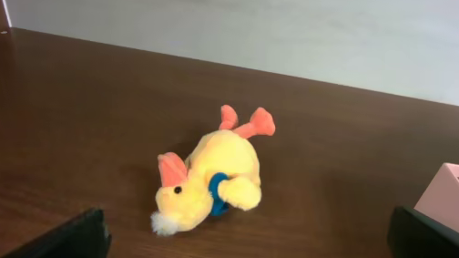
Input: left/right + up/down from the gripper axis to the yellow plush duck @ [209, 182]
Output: Left 3.9cm, then down 9.9cm.
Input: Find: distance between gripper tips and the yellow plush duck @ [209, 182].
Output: Approx. 18.0cm.
